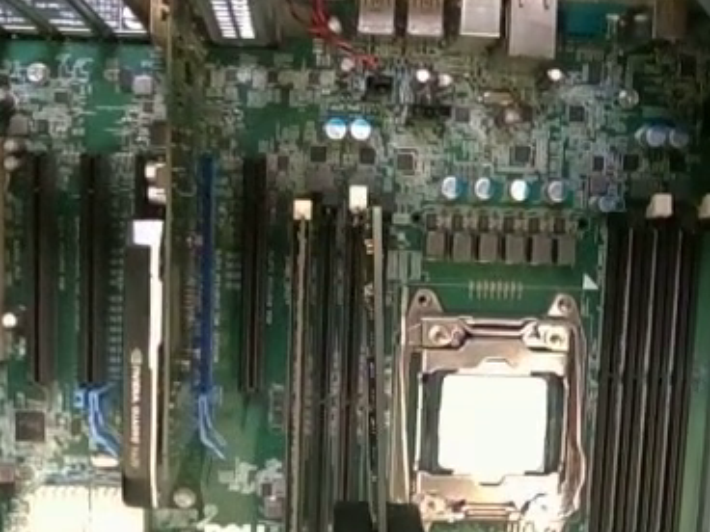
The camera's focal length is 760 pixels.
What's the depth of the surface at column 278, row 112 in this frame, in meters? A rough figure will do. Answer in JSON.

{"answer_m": 0.29}

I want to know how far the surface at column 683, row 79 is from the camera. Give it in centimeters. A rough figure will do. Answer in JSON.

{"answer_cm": 31}

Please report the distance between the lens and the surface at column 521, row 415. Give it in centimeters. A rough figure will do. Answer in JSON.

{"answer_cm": 30}

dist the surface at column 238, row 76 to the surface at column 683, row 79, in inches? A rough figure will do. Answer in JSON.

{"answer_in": 7}

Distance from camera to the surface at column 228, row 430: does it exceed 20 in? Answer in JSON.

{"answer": false}

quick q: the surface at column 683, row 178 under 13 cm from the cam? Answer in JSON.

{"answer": false}

